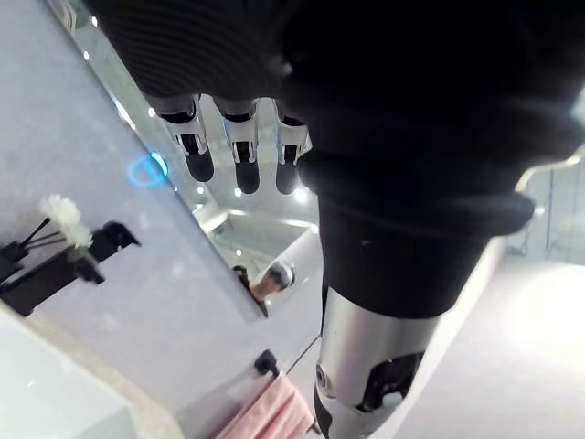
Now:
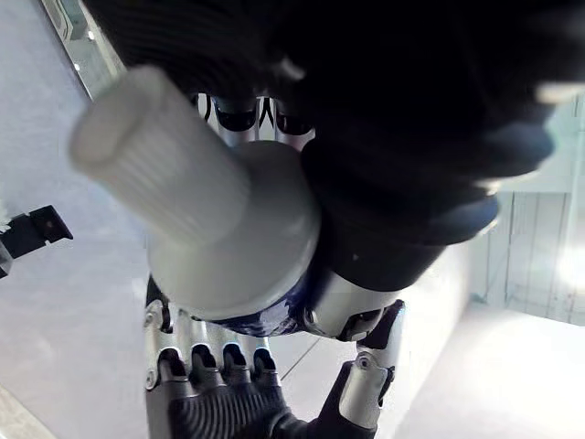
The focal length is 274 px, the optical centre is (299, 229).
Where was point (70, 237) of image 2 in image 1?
[140, 244]
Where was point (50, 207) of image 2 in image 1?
[117, 219]
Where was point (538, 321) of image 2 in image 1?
[580, 268]
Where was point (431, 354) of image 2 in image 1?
[465, 308]
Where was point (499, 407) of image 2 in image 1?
[535, 353]
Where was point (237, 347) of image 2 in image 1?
hidden
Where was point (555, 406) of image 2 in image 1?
out of view
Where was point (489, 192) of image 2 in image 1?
on the gripper
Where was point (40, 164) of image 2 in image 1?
[103, 186]
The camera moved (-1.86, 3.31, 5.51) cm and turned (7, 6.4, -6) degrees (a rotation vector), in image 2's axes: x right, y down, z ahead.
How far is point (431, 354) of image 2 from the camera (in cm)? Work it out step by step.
In image 1: (465, 308)
Lens distortion: small
Without the rotation = (465, 308) rotated by (-7, -6.4, 6) degrees = (422, 355)
Parallax in x = 422 − 431 = -9 px, too small to triangulate
Estimated depth ≈ 130.8 cm
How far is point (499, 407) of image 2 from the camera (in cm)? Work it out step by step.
In image 1: (535, 353)
Lens distortion: small
Without the rotation = (535, 353) rotated by (-7, -6.4, 6) degrees = (485, 406)
Parallax in x = 485 − 499 = -14 px
Pixels from centre = 485 − 299 = 186 px
Depth = (focal length × move right − pixels from centre × move ahead) / parallax = (274 × (-1.86) − 186 × 5.51) / (-14) = (-509.64 − 1024.86) / (-14) = -1534.5 / (-14) = 109.6 cm
